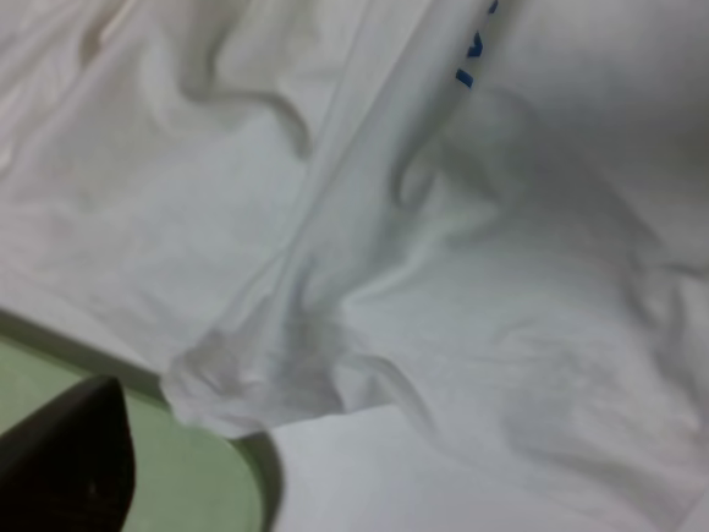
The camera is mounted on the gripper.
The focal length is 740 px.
Would the gripper still be short of the tray located at (185,488) after advancing 200mm in the direction it points? Yes or no?
no

How far above or below the gripper's pointing line does the tray located at (185,488) sit in the in-hand camera?
down by 138mm

How far does the TCP still need to travel forward to reach the level of the white short sleeve located at (368,252)?
147mm

Which way must you shift to be aligned with the tray located at (185,488): left or right?
left

What's the left-right separation from the fingertips to the white short sleeve located at (368,252)?
left by 13mm

